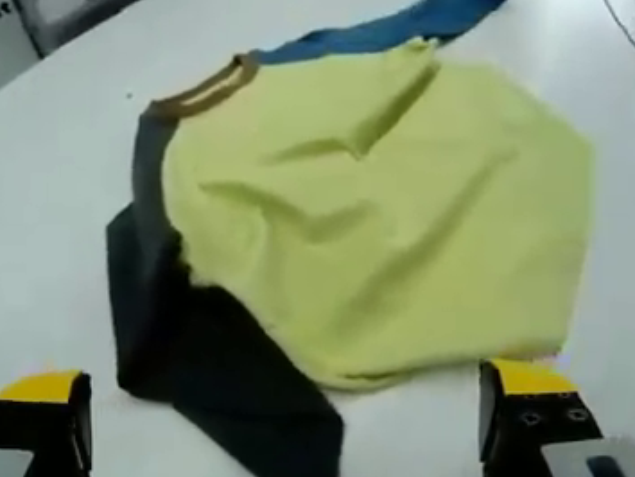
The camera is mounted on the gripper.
From the camera, how far is the dark sleeve at (221, 377)? Tell me briefly.
It's 188 mm away.
Of pixel (278, 334) and the garment at (374, 232), which is a longer way from the camera? Tell me briefly.
It would be the garment at (374, 232).
What's the depth of pixel (418, 339) in this frame? Tell me briefly.
Approximately 187 mm.
When you look at this photo, can you tell me which of the two, pixel (506, 27) or pixel (121, 33), is positioned farther away from the camera that took it? Tell me briefly.
Pixel (121, 33) is farther.
Let me know the depth of pixel (43, 248). Tell me briefly.
Approximately 276 mm.
If I drew a straight line from the garment at (374, 232) to the dark sleeve at (221, 377), how long would it be? Tell me briefly.
roughly 121 mm
depth from camera for pixel (173, 253)
Tell me briefly.
218 mm from the camera.
